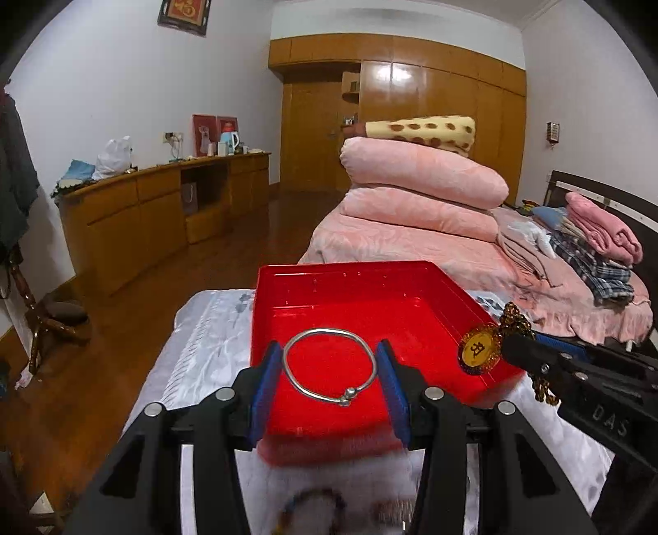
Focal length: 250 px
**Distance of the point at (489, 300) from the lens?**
It's 0.387 m away.

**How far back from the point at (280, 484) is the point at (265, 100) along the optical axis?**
Around 2.614 m, I think.

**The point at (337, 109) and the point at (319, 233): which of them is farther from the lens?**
It would be the point at (337, 109).

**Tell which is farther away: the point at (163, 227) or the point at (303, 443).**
It would be the point at (163, 227).

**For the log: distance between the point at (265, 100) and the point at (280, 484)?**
~3.806 m

